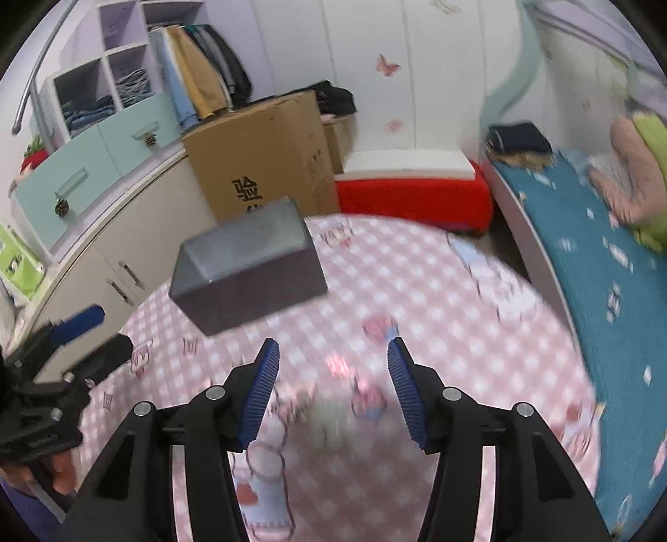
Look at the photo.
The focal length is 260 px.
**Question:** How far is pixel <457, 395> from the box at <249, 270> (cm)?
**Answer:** 18.4cm

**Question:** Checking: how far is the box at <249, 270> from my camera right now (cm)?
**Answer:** 21.2cm

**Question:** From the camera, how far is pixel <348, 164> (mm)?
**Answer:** 1259mm

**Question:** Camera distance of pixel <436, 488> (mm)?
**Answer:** 42mm

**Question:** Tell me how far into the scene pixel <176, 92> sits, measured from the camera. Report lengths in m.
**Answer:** 0.726m

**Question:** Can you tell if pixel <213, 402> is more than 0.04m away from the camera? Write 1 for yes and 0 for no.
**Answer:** 1

